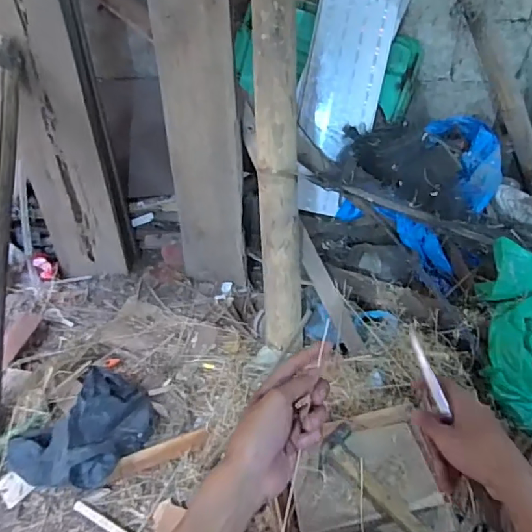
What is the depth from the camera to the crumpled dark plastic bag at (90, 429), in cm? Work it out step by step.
Edge pixels: (30, 486), (142, 385)
Physical span parallel to the image plane ≈ 29.3 cm
Apparent span = √((142 - 30)² + (486 - 385)²) = 151 px
Focal length ≈ 480 px
Distance = focal length · physical span / apparent span = 480 · 29.3 / 151 = 93.1 cm
